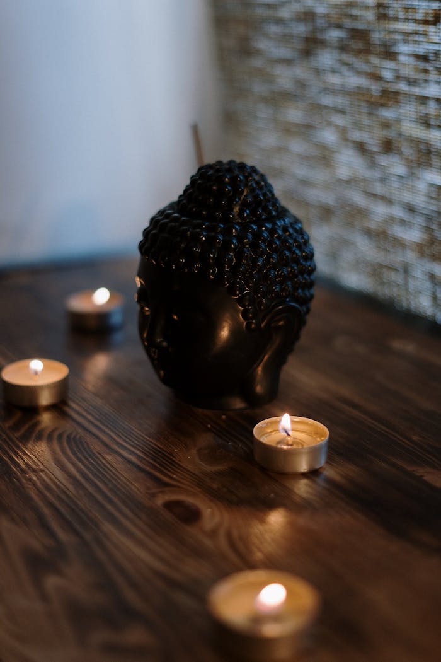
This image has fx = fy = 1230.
Q: Along whichever side is longest, how long is the black buddha head sculpture?
A: Estimated 13.5 centimeters.
Q: Estimate the true distance between the tea light candle at 290,444 and the black buddha head sculpture at 224,288.
A: Straight line: 9.2 centimeters.
Q: In the real world, how wide is the black buddha head sculpture?
A: My estimate is 9.6 centimeters.
Q: What's the tea light candle at 290,444's width?
A: My estimate is 3.8 centimeters.
Q: Work out how far the tea light candle at 290,444 is from the camera's viewpoint.
A: About 63.9 centimeters.
Q: Estimate depth: the black buddha head sculpture.
A: The black buddha head sculpture sits about 66.1 centimeters away.
